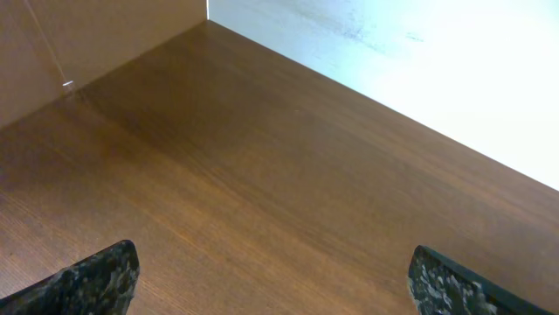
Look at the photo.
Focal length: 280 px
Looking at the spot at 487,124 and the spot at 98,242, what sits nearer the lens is the spot at 98,242.
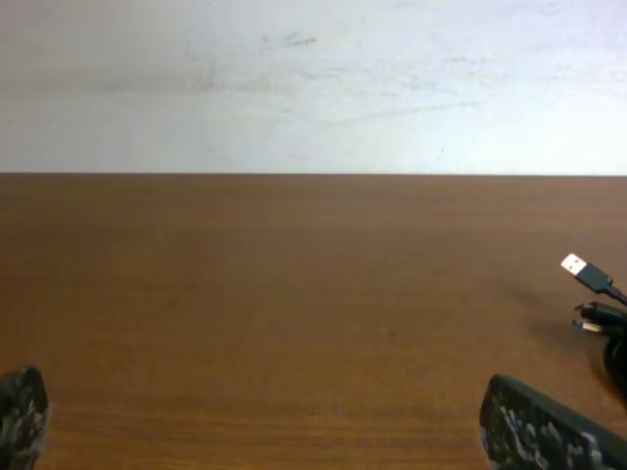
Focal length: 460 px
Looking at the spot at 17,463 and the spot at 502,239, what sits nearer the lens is the spot at 17,463.
